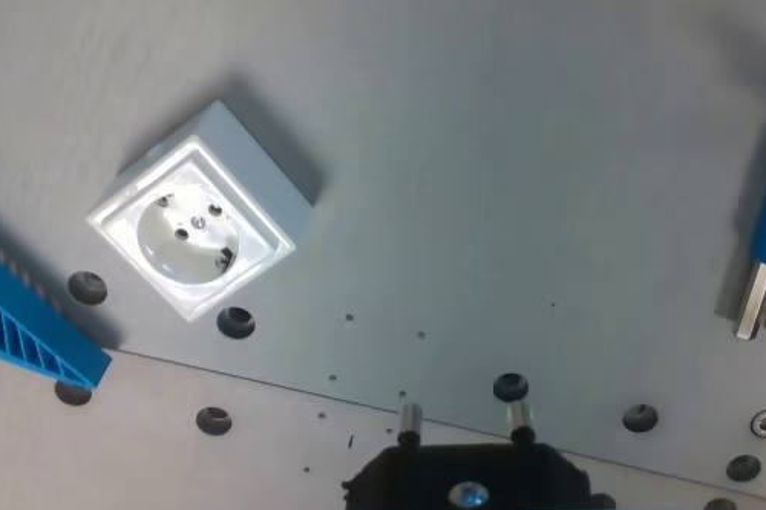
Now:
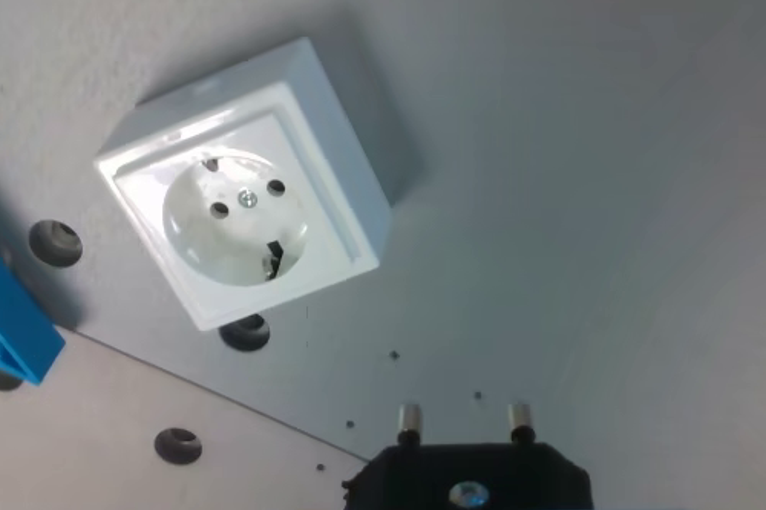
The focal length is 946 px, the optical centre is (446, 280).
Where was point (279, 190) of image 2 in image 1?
[217, 211]
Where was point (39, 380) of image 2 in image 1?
[95, 386]
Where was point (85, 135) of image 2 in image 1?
[87, 205]
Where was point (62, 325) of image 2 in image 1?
[107, 347]
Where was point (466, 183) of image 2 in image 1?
[361, 176]
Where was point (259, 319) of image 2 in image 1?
[243, 311]
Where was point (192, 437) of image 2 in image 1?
[224, 414]
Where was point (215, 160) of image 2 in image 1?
[164, 198]
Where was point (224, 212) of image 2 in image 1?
[185, 234]
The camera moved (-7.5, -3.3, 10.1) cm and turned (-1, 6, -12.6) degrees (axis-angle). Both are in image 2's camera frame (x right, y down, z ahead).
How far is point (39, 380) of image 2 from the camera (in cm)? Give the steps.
In image 1: (95, 386)
Lens distortion: small
With the camera's turn undone = (95, 386) rotated by (1, -6, 12.6) degrees = (-35, 280)
Parallax in y = 280 − 380 = -100 px
Pixels from centre = 280 − 280 = 0 px
Depth = (focal length × move down − pixels from centre × move ahead) ÷ parallax = (946 × (-3.3) − 0 × 10.1) ÷ (-100) = (-3121.8 − 0) ÷ (-100) = -3121.8 ÷ (-100) = 31.2 cm
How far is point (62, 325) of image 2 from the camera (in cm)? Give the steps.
In image 1: (107, 347)
Lens distortion: small
With the camera's turn undone = (107, 347) rotated by (1, -6, 12.6) degrees = (-14, 243)
Parallax in y = 243 − 325 = -82 px
Pixels from centre = 243 − 280 = -37 px
Depth = (focal length × move down − pixels from centre × move ahead) ÷ parallax = (946 × (-3.3) − (-37) × 10.1) ÷ (-82) = (-3121.8 − (-373.7)) ÷ (-82) = -2748.1 ÷ (-82) = 33.5 cm
